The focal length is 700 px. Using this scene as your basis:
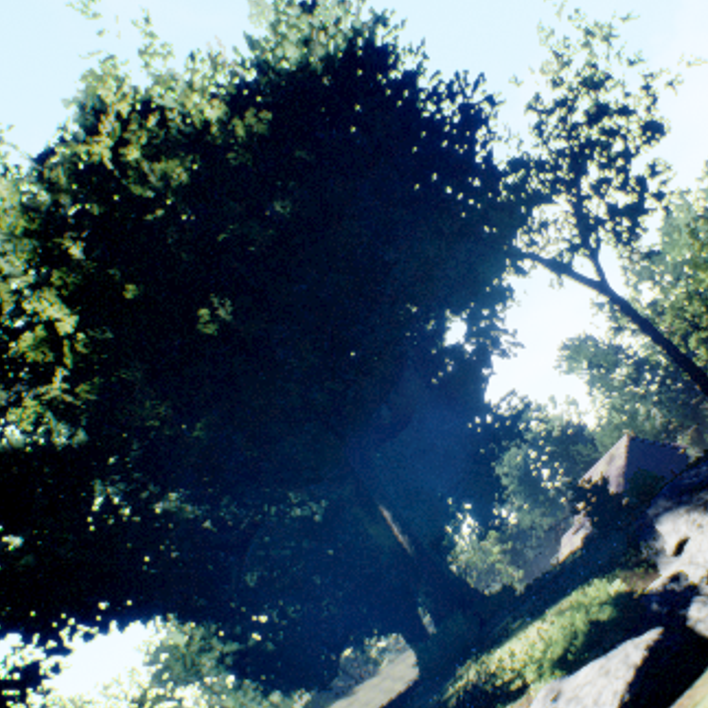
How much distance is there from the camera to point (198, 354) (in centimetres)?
2931

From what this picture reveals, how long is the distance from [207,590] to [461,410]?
2023 centimetres

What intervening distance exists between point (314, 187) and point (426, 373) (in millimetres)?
19062

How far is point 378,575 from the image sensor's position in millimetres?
43282

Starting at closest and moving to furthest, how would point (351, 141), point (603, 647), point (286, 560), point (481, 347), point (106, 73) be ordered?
point (603, 647) < point (106, 73) < point (351, 141) < point (481, 347) < point (286, 560)

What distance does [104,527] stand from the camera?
27112 millimetres

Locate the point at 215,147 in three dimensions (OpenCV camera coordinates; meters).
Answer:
(-5.15, -8.11, 29.11)

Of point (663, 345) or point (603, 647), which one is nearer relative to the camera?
point (603, 647)

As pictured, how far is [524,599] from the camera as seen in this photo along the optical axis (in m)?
22.1

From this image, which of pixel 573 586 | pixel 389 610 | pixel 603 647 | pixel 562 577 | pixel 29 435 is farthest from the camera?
pixel 389 610

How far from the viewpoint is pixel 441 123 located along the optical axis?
2755 centimetres

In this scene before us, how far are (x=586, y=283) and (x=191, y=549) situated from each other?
2052 centimetres

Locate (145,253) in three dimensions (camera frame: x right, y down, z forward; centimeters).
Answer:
(-776, -391, 2912)

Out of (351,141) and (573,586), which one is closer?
(573,586)

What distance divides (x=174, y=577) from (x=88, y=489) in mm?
4723

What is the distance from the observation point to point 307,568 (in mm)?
46461

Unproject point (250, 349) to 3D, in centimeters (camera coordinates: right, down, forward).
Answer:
(-337, -16, 2548)

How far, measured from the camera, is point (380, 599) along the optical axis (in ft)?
142

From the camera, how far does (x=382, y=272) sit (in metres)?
34.5

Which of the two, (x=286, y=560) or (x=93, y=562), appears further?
(x=286, y=560)

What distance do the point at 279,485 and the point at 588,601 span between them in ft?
55.2

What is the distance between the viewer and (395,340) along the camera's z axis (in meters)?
33.5

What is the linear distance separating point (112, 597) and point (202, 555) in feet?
15.8
